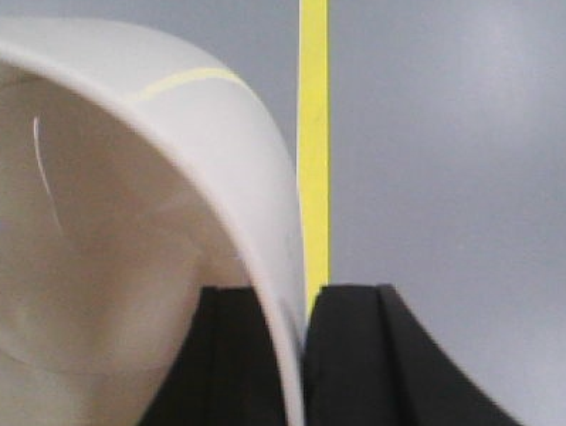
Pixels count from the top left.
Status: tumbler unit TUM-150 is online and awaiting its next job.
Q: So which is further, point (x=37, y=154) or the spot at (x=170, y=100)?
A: point (x=37, y=154)
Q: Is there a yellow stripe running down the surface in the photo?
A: Yes, a yellow stripe runs down the grey surface.
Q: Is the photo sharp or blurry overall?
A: Rather blurry
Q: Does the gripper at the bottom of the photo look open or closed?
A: It looks nearly closed, with its dark jaws on either side of the rim of a pale object.
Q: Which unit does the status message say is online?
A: TUM-150
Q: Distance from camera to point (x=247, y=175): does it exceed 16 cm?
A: No.
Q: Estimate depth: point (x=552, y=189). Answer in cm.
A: 117.2
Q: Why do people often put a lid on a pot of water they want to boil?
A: A lid traps heat, so the water boils sooner.
